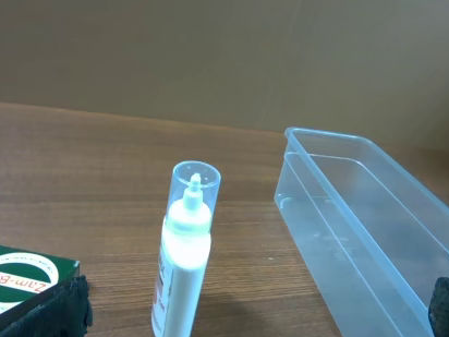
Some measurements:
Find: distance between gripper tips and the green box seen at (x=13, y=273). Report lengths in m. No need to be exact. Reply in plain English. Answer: 0.24 m away.
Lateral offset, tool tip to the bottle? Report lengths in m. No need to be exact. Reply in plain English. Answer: Best guess: 0.05 m left.
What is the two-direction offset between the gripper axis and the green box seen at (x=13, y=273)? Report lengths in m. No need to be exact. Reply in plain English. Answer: Move the gripper 0.18 m left and 0.11 m down.
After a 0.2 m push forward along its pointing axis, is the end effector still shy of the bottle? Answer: No
